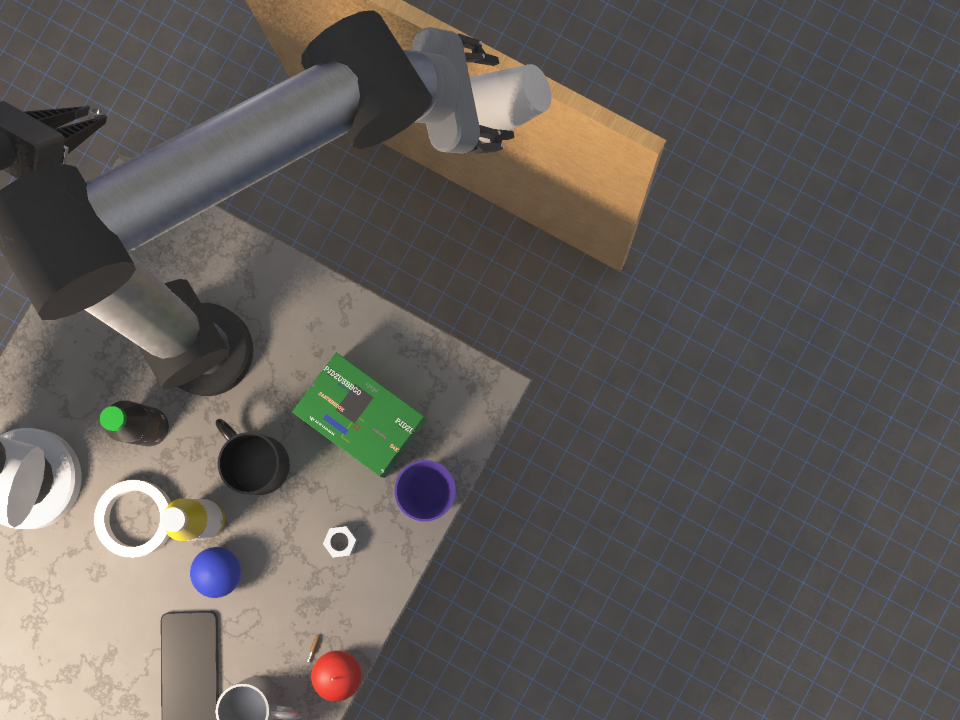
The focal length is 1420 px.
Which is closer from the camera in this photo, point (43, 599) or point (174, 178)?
point (174, 178)

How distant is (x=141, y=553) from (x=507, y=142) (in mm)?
793

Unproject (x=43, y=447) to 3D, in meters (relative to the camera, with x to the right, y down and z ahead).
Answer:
(-0.583, 0.117, 1.902)

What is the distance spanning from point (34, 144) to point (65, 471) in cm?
46.7

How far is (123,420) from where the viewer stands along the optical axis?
1.763 metres

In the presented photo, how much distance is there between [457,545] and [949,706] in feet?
2.979

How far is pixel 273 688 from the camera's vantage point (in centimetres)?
187.5

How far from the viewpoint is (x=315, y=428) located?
1.863m

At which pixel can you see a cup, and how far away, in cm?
[424, 490], 190.5 cm

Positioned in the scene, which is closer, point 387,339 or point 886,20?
point 387,339

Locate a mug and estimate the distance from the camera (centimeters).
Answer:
(253, 702), 188.4 centimeters

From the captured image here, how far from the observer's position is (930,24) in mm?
2628

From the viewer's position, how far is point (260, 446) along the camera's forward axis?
1.921 m

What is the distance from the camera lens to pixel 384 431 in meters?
1.859

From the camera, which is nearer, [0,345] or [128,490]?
[128,490]

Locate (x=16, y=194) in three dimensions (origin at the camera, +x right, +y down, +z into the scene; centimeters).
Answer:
(-39.7, -14.2, 121.8)

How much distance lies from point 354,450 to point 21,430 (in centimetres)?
45.3

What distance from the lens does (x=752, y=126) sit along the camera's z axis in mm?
2622

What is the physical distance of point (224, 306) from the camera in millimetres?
1948
